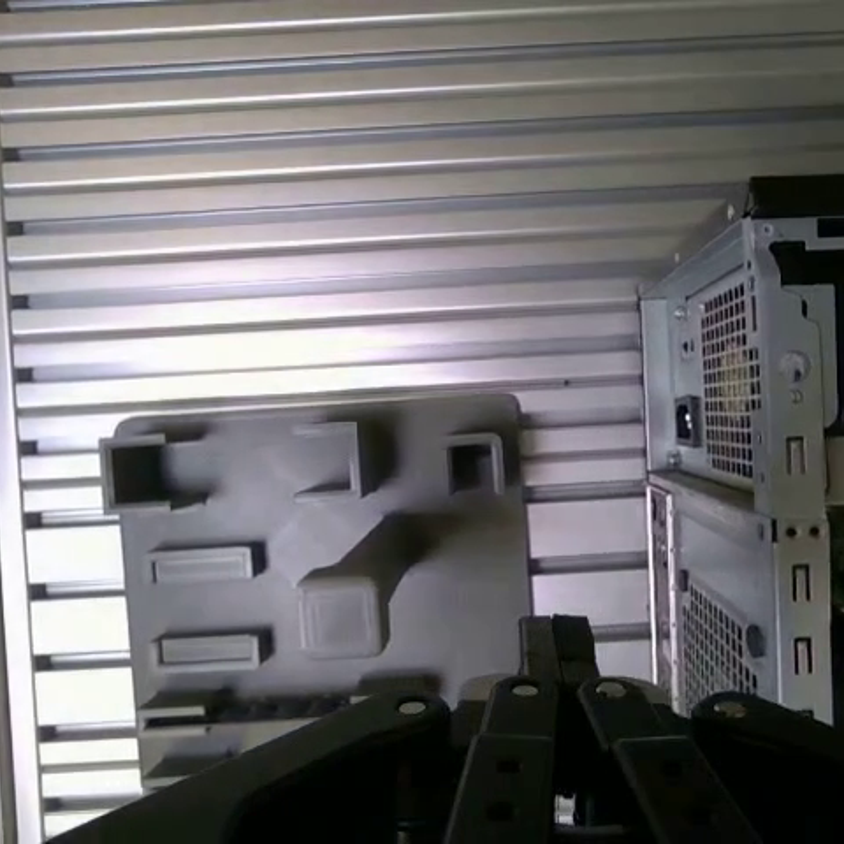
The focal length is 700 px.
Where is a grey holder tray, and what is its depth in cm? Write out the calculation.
Pixel: (357, 514)
Edges: (127, 604), (526, 560)
Size in the image = √((526 − 127)² + (604 − 560)²) = 401 px
Real size ≈ 21.5 cm
Distance from the camera = focal length × real size ÷ size in the image = 700 × 21.5 ÷ 401 = 37.5 cm
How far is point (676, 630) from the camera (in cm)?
32.0
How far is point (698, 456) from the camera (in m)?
0.32
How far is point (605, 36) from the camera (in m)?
0.37
